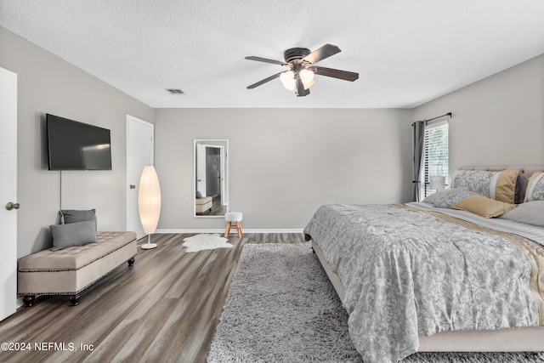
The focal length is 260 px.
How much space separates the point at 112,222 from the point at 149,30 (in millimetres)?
2909

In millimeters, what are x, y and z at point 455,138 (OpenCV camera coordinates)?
(2999, -696, 4188)

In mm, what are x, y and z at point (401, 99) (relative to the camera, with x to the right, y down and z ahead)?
(2382, -1515, 4699)

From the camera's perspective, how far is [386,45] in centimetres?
270

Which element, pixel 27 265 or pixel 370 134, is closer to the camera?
pixel 27 265

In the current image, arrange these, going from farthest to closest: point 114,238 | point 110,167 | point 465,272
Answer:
1. point 110,167
2. point 114,238
3. point 465,272

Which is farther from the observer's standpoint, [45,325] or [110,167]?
[110,167]

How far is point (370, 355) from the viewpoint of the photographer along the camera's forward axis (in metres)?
1.53

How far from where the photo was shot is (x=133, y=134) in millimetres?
4531

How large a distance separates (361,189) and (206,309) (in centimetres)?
409

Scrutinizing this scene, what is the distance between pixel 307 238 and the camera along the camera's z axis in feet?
12.7

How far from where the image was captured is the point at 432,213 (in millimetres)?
2811

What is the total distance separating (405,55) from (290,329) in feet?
10.2

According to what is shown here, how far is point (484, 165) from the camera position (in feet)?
11.9

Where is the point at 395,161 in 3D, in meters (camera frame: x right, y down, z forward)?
(2.63, -0.43, 5.43)

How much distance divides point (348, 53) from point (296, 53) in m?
0.68

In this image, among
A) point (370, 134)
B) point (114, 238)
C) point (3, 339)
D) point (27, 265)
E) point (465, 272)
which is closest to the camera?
point (465, 272)

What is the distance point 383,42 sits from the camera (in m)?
2.65

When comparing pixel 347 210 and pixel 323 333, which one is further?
pixel 347 210

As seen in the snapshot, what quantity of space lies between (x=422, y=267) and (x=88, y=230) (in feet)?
10.6

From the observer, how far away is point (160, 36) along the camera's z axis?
252cm

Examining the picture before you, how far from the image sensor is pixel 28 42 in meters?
2.57

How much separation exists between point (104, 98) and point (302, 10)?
3194mm
